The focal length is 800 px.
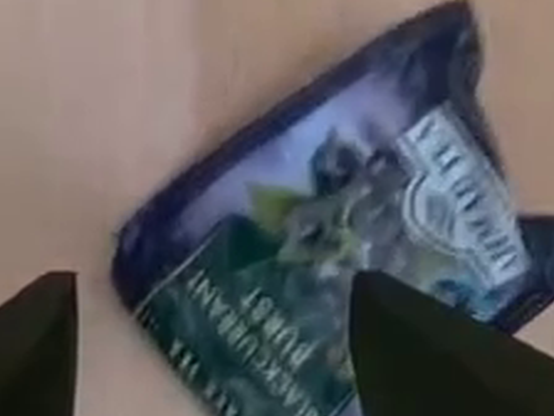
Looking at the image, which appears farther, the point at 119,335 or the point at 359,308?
the point at 119,335

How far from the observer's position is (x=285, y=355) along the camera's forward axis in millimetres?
142

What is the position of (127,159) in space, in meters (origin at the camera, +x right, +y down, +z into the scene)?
(-0.025, -0.008, 0.128)

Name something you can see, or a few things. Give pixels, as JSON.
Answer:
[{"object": "sachet", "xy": [359, 256]}]

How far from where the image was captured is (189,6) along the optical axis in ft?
0.428

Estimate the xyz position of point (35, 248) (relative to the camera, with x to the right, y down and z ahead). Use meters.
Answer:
(-0.038, 0.006, 0.122)

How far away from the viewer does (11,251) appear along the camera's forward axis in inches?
4.73

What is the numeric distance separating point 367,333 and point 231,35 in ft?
0.189

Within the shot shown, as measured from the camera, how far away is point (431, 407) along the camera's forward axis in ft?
0.284

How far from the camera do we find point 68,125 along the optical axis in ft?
0.402

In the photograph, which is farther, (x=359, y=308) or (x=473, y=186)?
(x=473, y=186)

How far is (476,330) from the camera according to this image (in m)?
0.091

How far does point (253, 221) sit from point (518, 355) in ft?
0.196

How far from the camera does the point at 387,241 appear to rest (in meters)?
0.142

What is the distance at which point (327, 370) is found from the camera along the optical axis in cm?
14.6

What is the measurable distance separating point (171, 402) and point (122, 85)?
5.4cm

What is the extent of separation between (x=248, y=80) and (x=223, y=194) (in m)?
0.020
